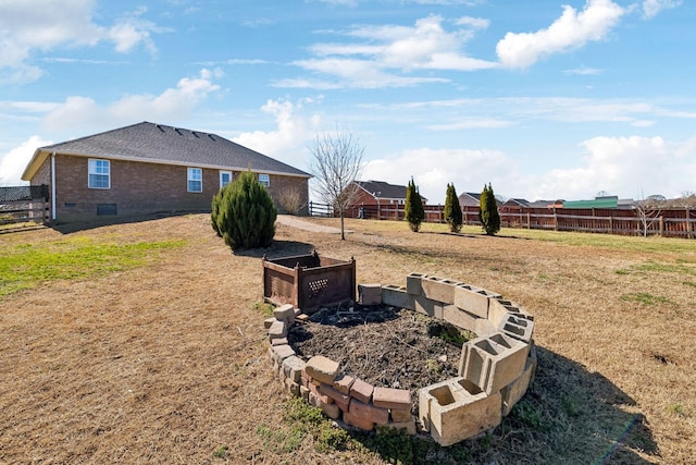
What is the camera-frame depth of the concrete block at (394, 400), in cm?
264.6
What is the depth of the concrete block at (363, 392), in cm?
275.8
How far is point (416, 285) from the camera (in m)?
4.66
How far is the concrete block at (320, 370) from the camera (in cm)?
299.3
